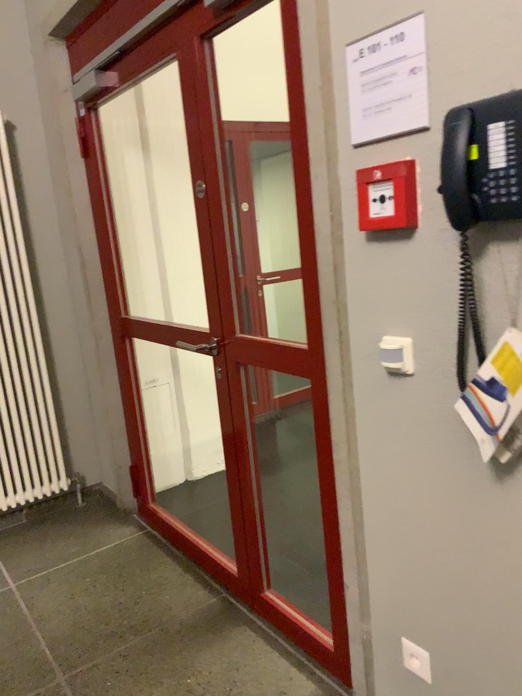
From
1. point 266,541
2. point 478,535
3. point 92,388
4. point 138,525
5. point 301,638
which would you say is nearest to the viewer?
point 478,535

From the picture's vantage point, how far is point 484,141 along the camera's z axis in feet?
3.15

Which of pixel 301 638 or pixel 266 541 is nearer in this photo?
pixel 301 638

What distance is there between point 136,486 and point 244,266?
1510 mm

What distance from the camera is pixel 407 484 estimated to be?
1360 mm

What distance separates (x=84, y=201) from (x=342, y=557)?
2117 mm

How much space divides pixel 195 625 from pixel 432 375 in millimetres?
1499

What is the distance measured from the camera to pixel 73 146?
2.84 meters

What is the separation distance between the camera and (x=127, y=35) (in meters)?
2.11

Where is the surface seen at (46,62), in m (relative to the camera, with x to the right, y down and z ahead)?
(-1.04, -1.36, 2.81)

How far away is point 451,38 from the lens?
3.47ft

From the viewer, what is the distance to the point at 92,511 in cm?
316

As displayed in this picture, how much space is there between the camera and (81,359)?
10.6 ft

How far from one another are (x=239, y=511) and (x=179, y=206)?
5.80ft

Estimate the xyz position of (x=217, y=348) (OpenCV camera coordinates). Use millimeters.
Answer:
(-150, 27, 2035)

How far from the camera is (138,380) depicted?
125 inches

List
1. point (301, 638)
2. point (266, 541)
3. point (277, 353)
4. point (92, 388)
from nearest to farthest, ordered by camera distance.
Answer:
point (277, 353), point (301, 638), point (266, 541), point (92, 388)

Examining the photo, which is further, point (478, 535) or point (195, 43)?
point (195, 43)

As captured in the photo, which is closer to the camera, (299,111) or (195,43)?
(299,111)

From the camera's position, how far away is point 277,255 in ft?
14.8

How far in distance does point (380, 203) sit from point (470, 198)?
270 mm

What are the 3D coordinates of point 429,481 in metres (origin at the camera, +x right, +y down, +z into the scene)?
(0.38, 0.32, 1.30)

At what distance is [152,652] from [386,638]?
3.09 ft
